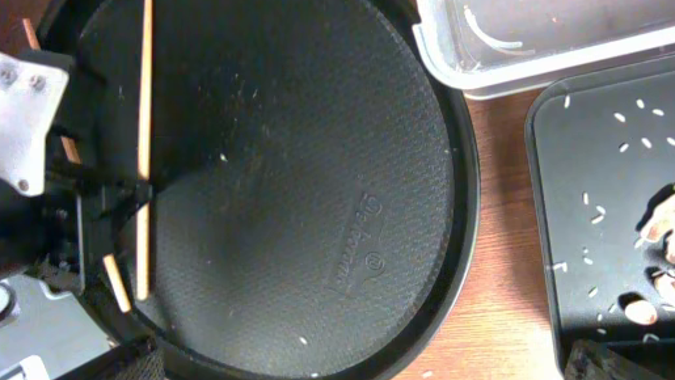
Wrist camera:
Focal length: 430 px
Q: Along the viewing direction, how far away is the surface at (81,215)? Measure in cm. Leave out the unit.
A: 25.3
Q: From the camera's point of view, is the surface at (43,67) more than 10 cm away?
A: yes
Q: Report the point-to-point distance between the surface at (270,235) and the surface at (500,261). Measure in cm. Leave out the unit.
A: 16.8
